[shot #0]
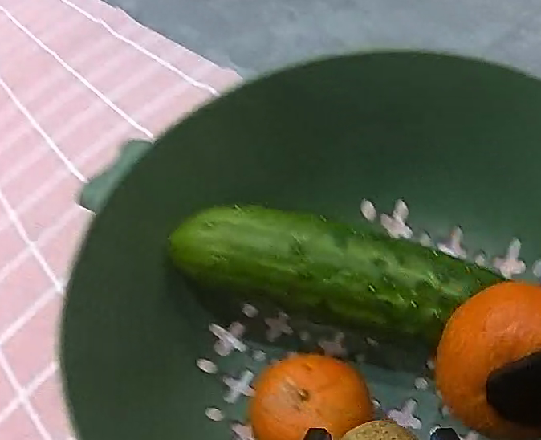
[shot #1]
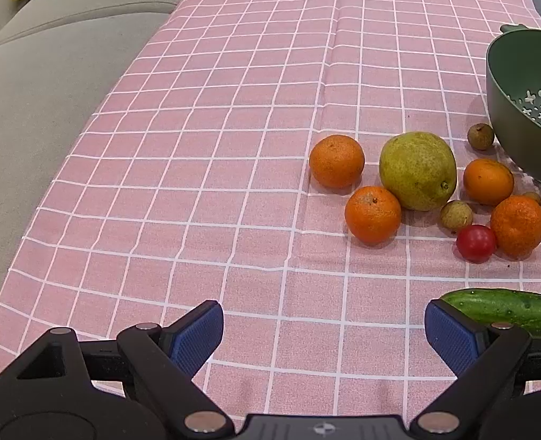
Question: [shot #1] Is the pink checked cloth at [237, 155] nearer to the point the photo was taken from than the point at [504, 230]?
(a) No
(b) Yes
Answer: a

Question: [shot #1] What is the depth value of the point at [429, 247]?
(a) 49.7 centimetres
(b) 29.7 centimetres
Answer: b

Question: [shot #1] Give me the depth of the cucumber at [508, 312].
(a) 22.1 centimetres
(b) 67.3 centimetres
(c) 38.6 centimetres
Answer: a

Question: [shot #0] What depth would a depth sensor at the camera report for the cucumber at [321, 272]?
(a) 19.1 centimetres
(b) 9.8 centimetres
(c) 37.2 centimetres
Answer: a

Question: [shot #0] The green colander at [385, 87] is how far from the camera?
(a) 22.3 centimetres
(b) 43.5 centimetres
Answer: a

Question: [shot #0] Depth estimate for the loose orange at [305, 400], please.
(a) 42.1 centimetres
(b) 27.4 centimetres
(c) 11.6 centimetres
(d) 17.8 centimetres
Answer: d

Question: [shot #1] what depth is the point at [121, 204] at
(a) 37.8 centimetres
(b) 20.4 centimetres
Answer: a

